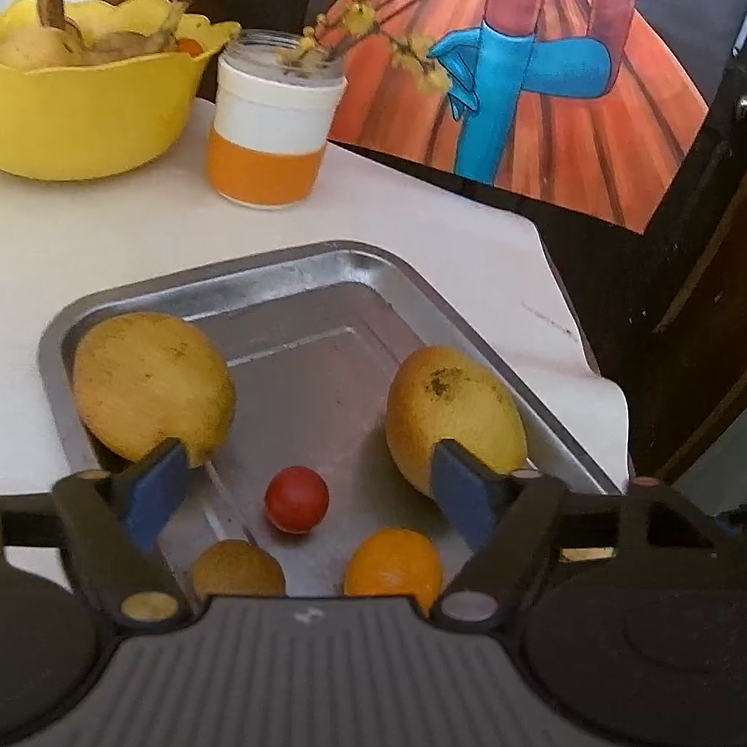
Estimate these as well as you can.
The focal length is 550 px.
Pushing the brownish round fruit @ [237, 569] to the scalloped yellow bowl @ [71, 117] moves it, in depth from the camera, farther
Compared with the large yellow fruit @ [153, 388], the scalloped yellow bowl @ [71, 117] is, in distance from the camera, farther.
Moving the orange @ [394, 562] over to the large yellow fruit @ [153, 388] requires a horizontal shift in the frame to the left.
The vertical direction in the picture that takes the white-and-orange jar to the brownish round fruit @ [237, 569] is down.
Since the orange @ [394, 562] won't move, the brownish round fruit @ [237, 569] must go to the right in the image to meet it.
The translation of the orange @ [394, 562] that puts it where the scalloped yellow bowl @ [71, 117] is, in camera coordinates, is 163 mm left, 193 mm up and 117 mm forward.
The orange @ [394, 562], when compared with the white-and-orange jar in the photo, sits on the right.
